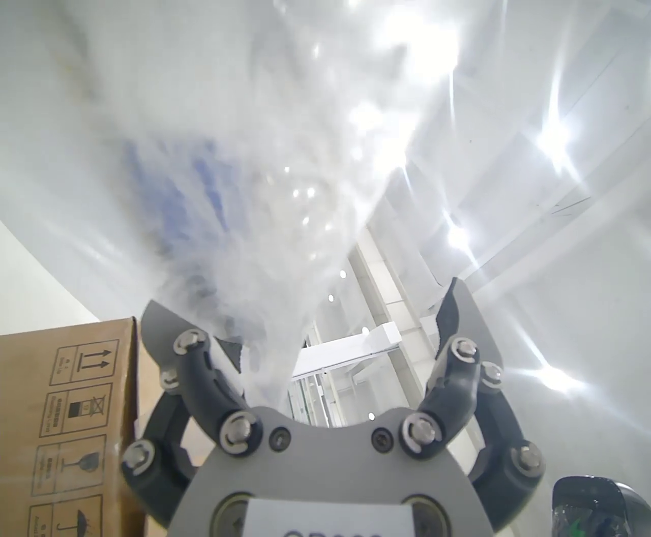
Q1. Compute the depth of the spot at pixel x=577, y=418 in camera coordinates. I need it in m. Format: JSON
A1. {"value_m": 2.97}

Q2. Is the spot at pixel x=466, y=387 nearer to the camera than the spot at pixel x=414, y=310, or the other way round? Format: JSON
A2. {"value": "spot at pixel x=466, y=387"}

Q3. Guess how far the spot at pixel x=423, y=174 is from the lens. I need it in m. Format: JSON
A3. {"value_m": 5.70}

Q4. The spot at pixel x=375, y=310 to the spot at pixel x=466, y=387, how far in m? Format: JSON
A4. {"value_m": 6.31}

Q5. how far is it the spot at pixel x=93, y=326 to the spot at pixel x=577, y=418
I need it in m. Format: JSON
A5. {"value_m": 4.95}

